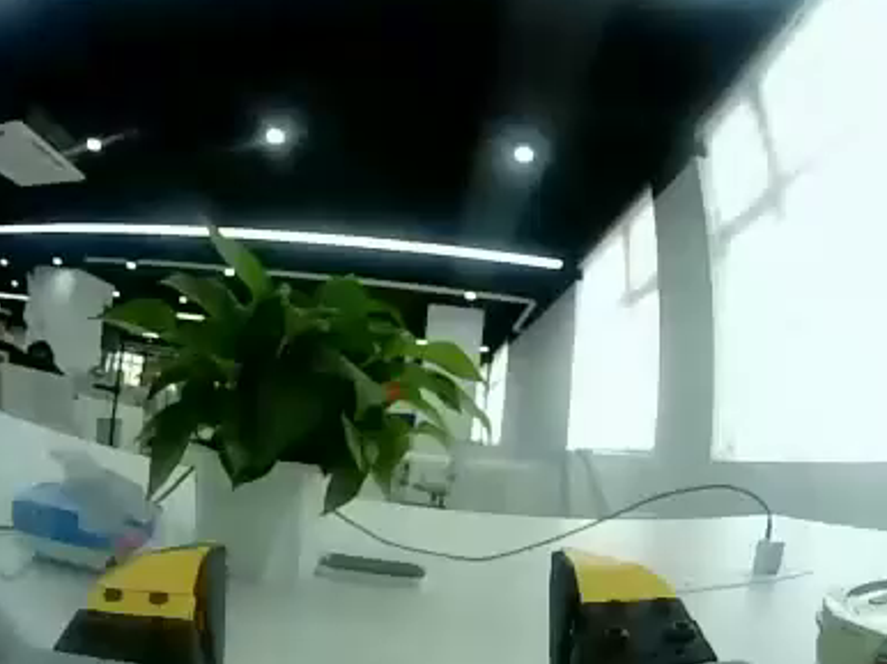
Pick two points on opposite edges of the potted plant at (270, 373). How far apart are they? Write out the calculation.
Physical span ~ 24.0 cm
Edges: (191, 276), (362, 486)
Apparent span = sqrt((362 - 191)**2 + (486 - 276)**2) = 271 px
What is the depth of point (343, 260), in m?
5.024
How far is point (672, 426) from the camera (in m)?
2.398
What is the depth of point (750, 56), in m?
1.634
